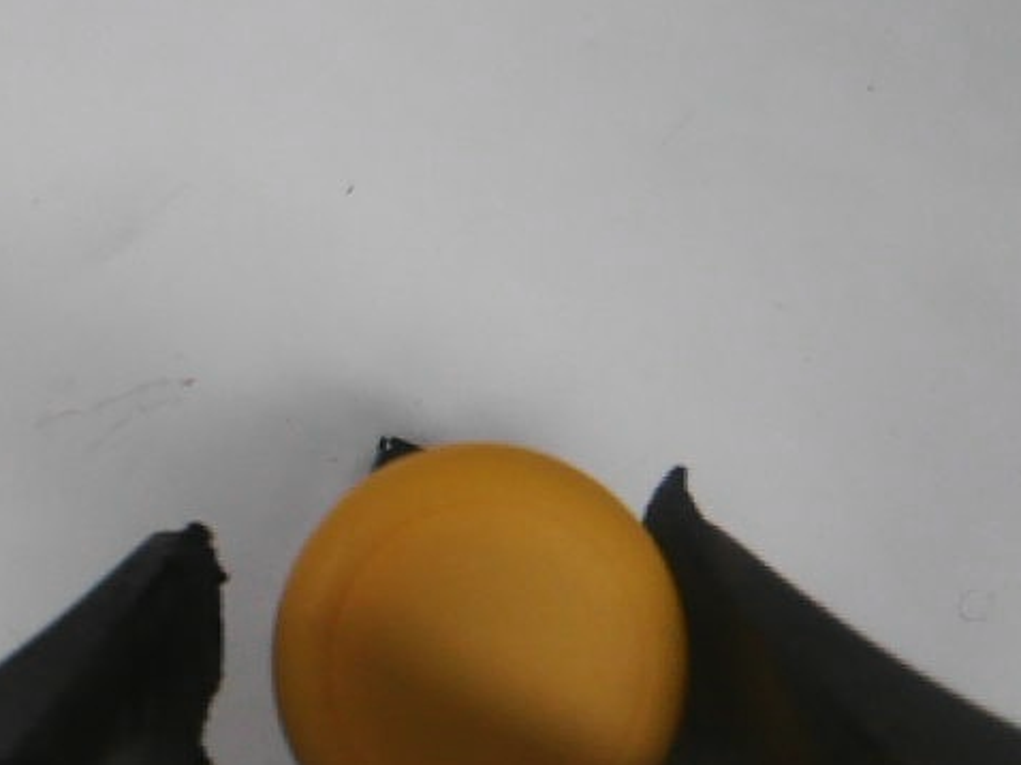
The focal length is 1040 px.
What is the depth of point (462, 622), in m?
0.095
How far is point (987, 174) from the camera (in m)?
0.188
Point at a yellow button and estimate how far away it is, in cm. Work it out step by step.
Location: (481, 646)
Endpoints: (276, 659), (684, 659)
Apparent size = 684 - 276 = 408 px
Actual size ≈ 3.8 cm
Depth = focal length × actual size / apparent size = 1040 × 3.8 / 408 = 9.7 cm
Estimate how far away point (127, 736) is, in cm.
9.4
